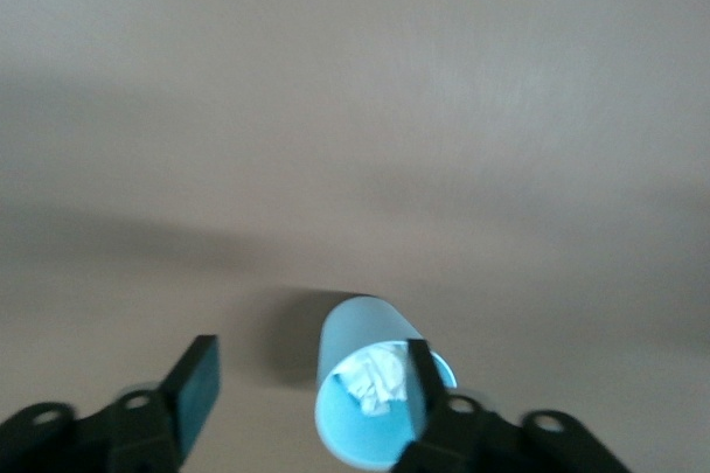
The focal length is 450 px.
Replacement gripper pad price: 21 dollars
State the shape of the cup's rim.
The cup's rim is round.
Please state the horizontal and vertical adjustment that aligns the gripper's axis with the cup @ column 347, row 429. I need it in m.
0.014 to the right / 0.066 down
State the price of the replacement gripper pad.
The replacement gripper pad costs 21 dollars.
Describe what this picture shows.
A light blue cup with a crumpled pale cloth or tissue inside sits on a plain greyish surface between two black gripper fingers.
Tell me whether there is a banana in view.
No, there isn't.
